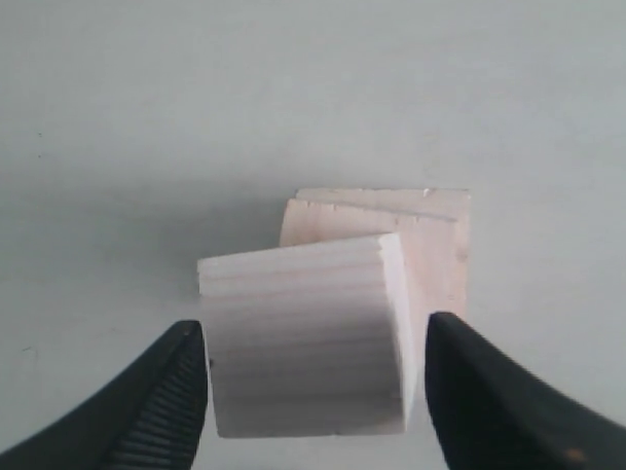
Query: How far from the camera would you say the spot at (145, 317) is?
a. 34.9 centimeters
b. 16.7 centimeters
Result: a
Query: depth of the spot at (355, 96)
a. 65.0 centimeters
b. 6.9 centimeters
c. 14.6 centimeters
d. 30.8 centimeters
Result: d
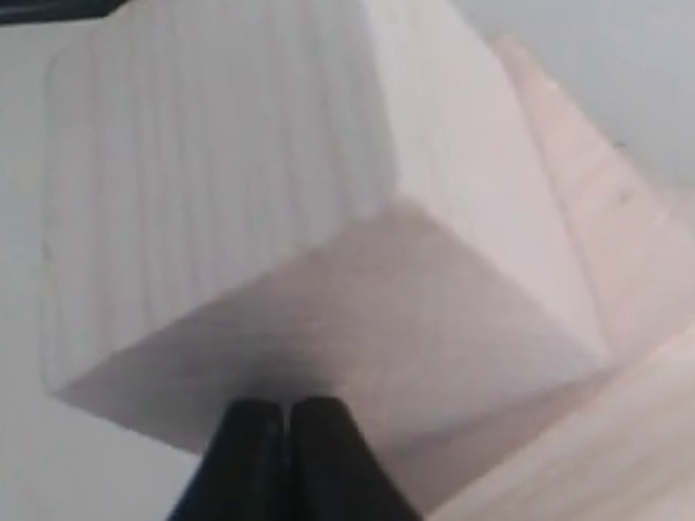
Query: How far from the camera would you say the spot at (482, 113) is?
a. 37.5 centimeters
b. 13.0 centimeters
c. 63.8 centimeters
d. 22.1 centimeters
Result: b
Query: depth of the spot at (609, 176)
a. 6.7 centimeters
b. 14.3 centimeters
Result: b
